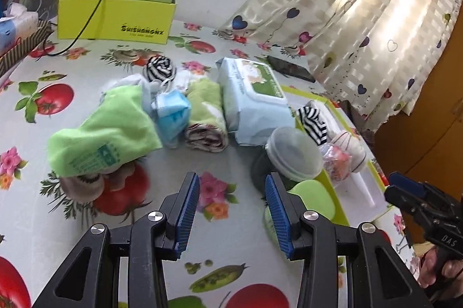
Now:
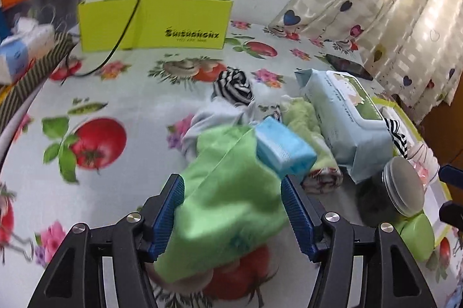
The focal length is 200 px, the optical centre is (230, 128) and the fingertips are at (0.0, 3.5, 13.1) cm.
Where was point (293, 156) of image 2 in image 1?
[168, 105]
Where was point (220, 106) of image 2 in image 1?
[134, 76]
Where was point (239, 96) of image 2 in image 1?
[158, 75]
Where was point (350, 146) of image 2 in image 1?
[236, 112]
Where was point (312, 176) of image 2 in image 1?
[193, 130]
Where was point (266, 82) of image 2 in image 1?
[192, 70]
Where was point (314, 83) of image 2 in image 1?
[223, 68]
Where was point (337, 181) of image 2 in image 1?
[223, 141]
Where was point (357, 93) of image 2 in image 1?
[260, 75]
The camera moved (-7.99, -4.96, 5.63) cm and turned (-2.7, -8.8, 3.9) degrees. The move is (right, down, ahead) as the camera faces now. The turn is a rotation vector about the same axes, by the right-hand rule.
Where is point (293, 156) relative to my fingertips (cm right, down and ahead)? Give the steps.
Match in image 1: (168, 105)
Lens distortion: small
With the camera's turn undone = (168, 105) rotated by (2.7, 8.8, -3.9) degrees = (198, 99)
Disparity in x = 198 − 293 = -95 px
Pixels from centre = 198 − 230 = -32 px
Depth = (focal length × move right − pixels from centre × move ahead) / disparity = (200 × (-7.99) − (-32) × 5.63) / (-95) = (-1598 − (-180.16)) / (-95) = -1417.84 / (-95) = 14.9 cm
Right of the camera ≈ 4.9 cm
Down from the camera ≈ 2.2 cm
Offset = (right, down, depth) − fingertips = (4.9, 2.2, 14.9) − (0.0, 3.5, 13.1) = (4.9, -1.3, 1.8) cm
Between the fingers? no
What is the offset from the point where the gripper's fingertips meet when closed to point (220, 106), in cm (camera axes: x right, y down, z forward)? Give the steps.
Match in image 1: (134, 76)
Lens distortion: too large to triangulate
Depth ≈ 18.1 cm
Right of the camera = (x − centre x) × depth / focal length = (220 − 230) × 18.1 / 200 = -0.9 cm
Down from the camera = (y − centre y) × depth / focal length = (106 − 128) × 18.1 / 200 = -2.0 cm
Offset = (right, down, depth) − fingertips = (-0.9, -2.0, 18.1) − (0.0, 3.5, 13.1) = (-0.9, -5.5, 5.0) cm
Between the fingers? no
